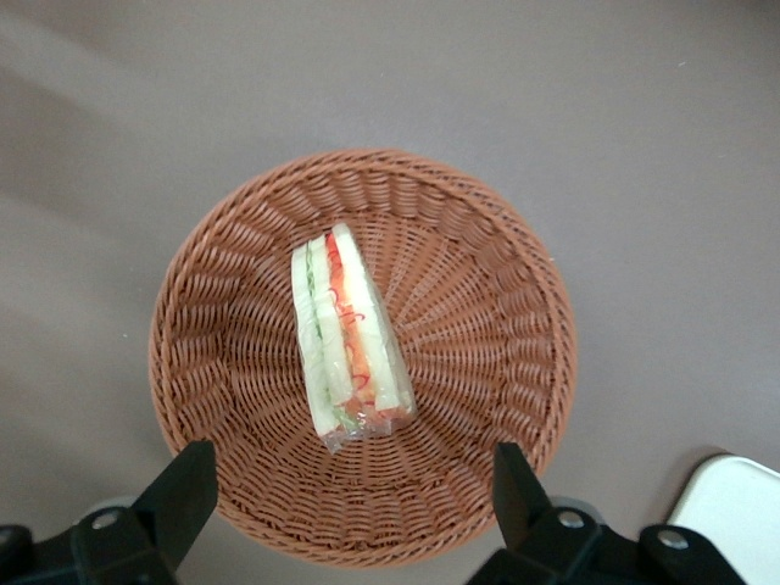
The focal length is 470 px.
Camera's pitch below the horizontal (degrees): 86
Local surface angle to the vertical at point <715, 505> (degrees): 89
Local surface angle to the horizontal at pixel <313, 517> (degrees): 55
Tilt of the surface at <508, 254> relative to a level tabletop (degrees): 68
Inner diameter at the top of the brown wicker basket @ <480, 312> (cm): 27.3
